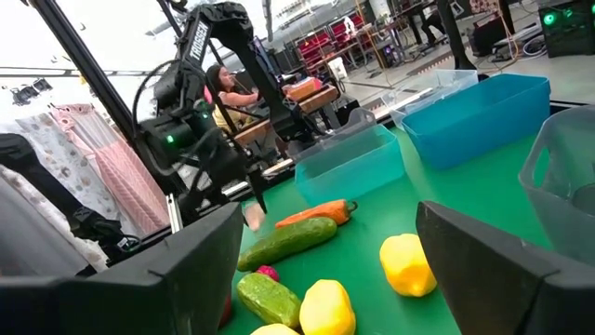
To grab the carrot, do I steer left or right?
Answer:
right
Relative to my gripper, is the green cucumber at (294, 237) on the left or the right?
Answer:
left
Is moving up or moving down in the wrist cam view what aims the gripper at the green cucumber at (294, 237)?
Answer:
down
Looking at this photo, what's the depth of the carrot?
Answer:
roughly 48.2 cm
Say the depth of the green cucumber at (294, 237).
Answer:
roughly 45.3 cm
